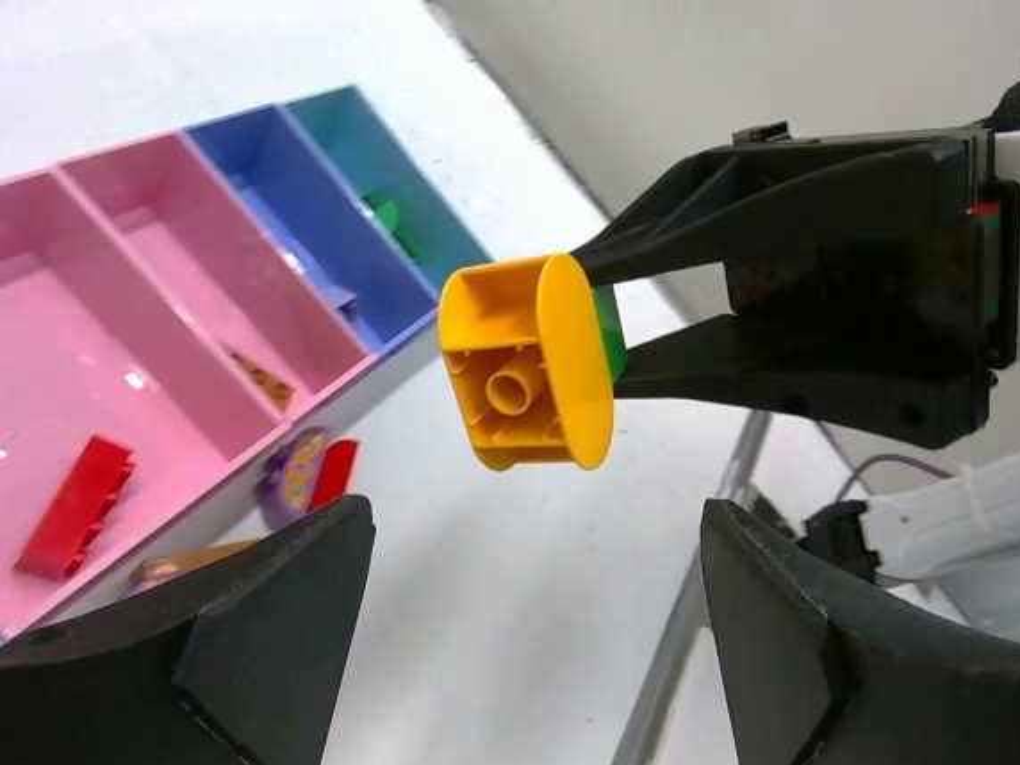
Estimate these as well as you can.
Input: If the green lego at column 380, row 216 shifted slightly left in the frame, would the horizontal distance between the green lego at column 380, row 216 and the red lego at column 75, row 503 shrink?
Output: yes
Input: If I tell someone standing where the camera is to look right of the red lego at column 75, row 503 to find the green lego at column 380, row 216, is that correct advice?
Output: yes
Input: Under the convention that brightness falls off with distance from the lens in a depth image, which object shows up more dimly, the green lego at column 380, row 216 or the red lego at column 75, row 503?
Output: the green lego
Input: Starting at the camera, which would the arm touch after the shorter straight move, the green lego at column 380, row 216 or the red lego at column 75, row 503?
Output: the red lego
